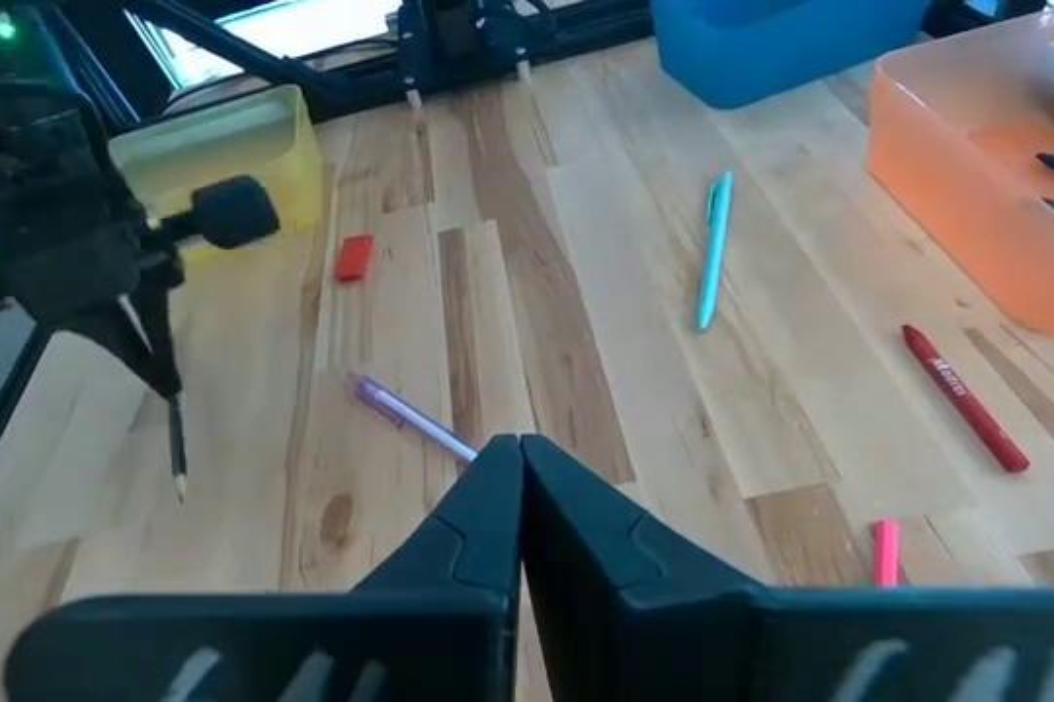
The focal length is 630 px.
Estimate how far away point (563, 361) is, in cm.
36.5
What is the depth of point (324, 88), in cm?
61.4
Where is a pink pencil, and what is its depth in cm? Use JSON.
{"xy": [889, 527], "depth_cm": 26.2}
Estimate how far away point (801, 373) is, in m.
0.326
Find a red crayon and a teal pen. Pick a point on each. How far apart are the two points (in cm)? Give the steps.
Red crayon: at (1002, 447), depth: about 27.5 cm
Teal pen: at (719, 194), depth: about 42.2 cm
Offset in the image plane: about 16.2 cm
Depth offset = 42.2 - 27.5 = 14.7 cm
Total distance = sqrt(offset in the image plane^2 + depth offset^2) = sqrt(16.2^2 + 14.7^2) = 21.9 cm
